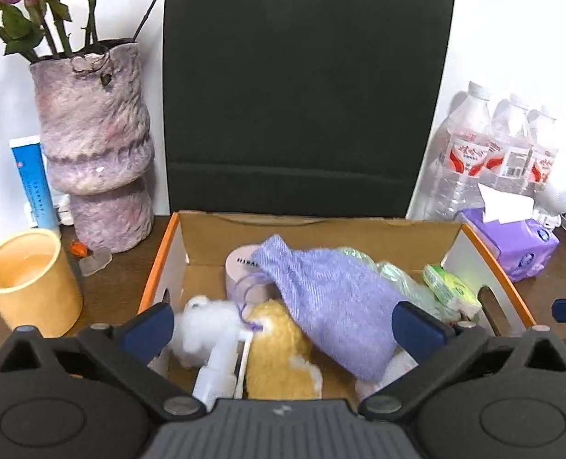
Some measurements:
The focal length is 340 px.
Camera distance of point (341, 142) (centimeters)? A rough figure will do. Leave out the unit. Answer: 30
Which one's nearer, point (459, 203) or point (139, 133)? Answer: point (139, 133)
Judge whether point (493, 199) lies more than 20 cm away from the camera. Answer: Yes.
